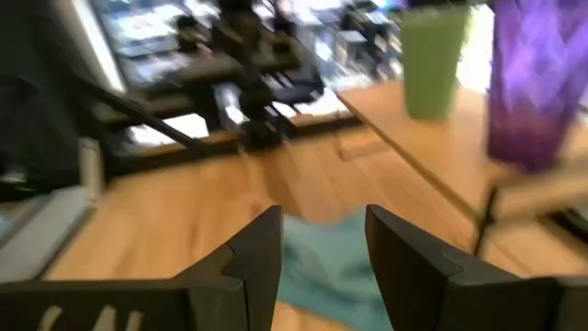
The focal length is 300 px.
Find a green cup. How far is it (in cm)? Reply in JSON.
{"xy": [434, 27], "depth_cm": 33.1}
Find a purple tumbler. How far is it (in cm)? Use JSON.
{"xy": [539, 62], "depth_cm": 22.9}
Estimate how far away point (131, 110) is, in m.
0.650
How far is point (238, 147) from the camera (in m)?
0.739
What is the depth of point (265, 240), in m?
0.076
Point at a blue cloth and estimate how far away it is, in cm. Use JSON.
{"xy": [327, 280], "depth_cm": 32.3}
